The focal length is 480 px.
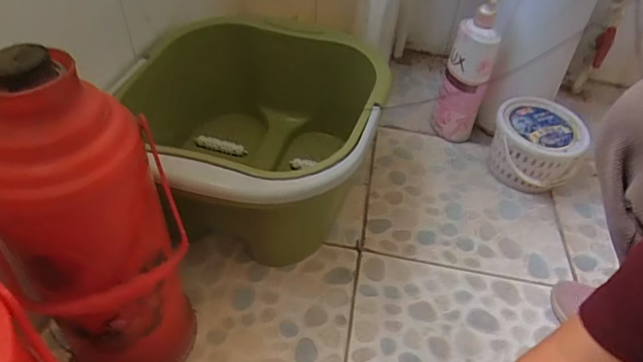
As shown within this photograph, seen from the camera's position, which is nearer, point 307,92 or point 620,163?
point 620,163

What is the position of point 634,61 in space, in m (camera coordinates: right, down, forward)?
(0.653, -0.250, 0.995)

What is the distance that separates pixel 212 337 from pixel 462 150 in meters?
0.54

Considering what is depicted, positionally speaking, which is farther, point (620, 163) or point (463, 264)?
point (463, 264)

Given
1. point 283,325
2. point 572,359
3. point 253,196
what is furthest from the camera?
point 283,325

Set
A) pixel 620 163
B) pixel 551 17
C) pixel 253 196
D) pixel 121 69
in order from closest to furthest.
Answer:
1. pixel 620 163
2. pixel 253 196
3. pixel 121 69
4. pixel 551 17

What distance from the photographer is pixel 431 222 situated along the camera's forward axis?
0.72 metres

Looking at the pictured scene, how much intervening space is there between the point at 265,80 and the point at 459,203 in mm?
478

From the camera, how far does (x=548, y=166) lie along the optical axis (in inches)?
28.66

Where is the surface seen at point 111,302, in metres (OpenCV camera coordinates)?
(-0.167, 0.097, 0.380)

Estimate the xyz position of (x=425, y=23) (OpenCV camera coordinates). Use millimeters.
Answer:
(221, -336, 1016)

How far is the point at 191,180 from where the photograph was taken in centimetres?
49.3

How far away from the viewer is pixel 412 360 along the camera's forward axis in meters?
0.56

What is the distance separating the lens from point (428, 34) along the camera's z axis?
107.1 centimetres

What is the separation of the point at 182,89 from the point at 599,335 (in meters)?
0.91

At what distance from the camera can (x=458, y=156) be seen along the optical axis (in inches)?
33.10

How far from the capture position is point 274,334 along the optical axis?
566 mm

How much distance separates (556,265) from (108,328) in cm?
58.2

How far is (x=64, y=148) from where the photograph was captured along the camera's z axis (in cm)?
32.0

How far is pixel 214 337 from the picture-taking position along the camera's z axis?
1.846 ft

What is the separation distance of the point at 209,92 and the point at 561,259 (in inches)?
29.16

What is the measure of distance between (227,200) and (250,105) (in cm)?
64.7

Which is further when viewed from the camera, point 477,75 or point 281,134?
point 281,134
